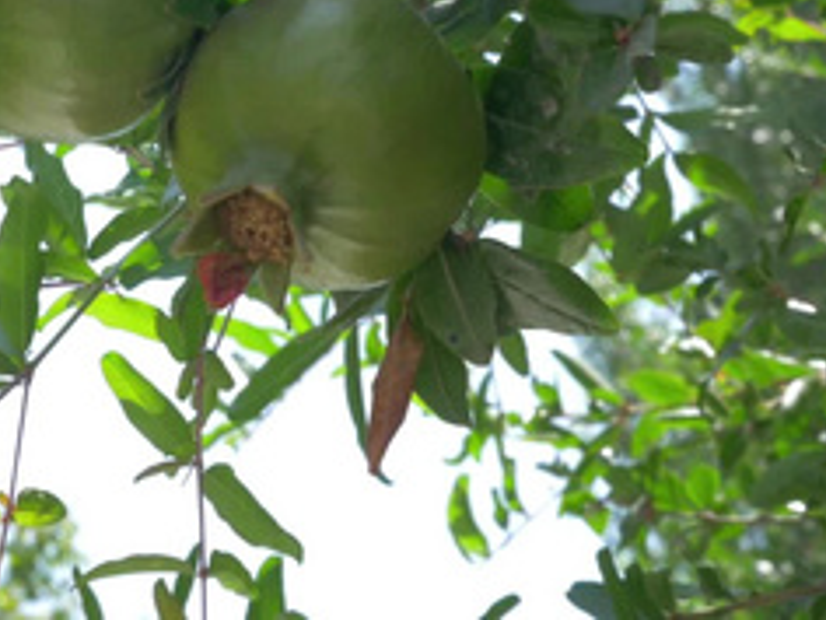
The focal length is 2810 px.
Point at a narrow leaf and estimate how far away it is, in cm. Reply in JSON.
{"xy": [19, 264], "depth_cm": 82.1}
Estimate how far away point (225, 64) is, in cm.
70.7
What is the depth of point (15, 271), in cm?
82.0
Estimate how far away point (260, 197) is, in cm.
70.3
